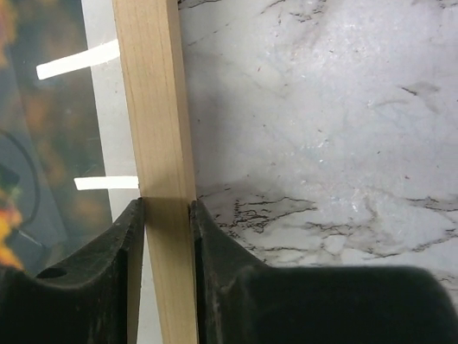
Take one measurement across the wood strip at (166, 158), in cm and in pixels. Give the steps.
Physical span ≈ 2.4 cm
Endpoints: (137, 162), (192, 156)
Span in pixels = √((192 - 137)² + (162 - 156)²) = 55 px
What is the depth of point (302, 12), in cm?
14.8
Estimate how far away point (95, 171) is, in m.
0.167
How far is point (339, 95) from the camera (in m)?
0.151
